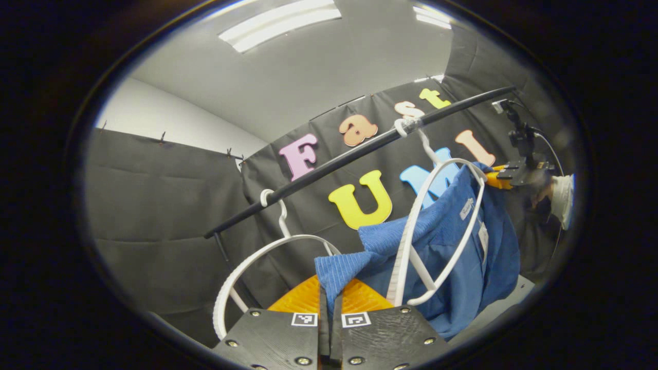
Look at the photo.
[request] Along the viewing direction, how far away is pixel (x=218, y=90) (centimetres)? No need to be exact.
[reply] 133 centimetres
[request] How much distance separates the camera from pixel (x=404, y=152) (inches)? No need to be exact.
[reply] 33 inches
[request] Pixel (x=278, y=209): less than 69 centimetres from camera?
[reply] nope
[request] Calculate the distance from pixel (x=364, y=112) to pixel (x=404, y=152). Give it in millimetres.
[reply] 416 millimetres
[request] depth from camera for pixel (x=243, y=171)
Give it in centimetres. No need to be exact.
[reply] 116 centimetres
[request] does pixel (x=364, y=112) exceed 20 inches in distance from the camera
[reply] yep
